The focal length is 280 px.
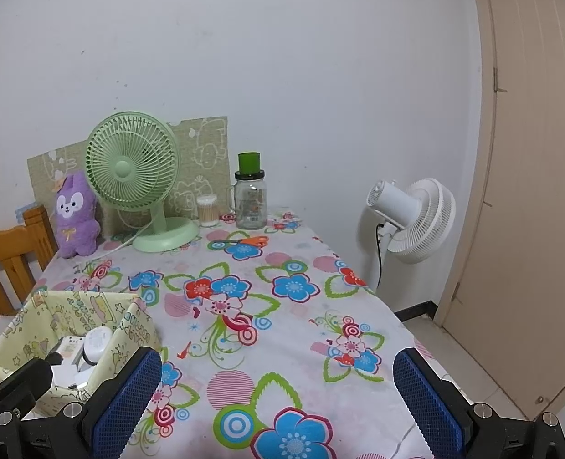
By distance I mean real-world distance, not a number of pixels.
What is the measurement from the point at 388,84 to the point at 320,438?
0.968 m

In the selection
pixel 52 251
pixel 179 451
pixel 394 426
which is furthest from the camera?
pixel 52 251

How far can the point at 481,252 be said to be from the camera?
3.429ft

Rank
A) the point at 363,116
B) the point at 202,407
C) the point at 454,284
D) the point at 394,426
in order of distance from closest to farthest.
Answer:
the point at 394,426
the point at 202,407
the point at 363,116
the point at 454,284

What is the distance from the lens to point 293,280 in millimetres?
497

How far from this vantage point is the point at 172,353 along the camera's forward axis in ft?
1.092

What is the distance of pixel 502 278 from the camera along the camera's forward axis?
0.932 metres

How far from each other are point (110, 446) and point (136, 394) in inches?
0.95

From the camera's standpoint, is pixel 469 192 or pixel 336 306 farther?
pixel 469 192

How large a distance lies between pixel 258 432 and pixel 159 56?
0.808 meters

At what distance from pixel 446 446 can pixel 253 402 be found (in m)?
0.267

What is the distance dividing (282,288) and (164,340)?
0.215 m

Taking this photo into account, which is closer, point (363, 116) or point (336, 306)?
point (336, 306)

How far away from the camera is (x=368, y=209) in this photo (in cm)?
97.5

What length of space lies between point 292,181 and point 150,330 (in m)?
0.634

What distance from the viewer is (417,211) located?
0.787m

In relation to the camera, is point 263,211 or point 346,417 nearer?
point 346,417

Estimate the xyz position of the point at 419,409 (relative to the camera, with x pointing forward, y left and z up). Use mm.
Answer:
(74, -49, -60)

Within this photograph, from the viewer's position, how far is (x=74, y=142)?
22.85 inches

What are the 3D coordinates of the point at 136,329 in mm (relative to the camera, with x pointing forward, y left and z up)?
(275, 168, -110)

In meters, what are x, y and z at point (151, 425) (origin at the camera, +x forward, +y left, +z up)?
(0.229, 0.147, -0.212)

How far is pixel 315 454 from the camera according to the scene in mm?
209

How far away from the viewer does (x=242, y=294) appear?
1.503 feet
